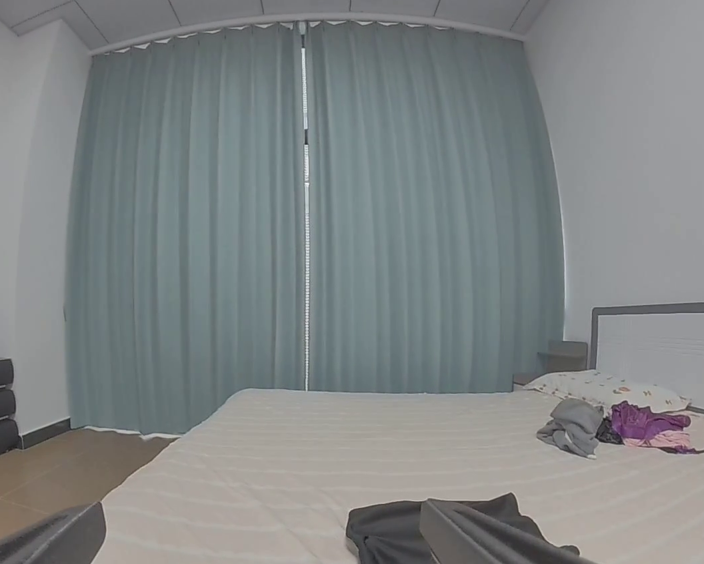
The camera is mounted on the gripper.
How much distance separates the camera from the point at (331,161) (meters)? Roughly 2.106 m.
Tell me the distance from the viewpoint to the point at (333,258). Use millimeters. Roughly 2032 mm.
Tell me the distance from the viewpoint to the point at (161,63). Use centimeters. Roughly 210.1 cm.
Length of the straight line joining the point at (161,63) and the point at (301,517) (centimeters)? Roughly 288.3 cm.
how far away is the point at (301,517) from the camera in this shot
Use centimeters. Roughly 49.0 cm.
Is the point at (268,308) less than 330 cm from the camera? Yes.
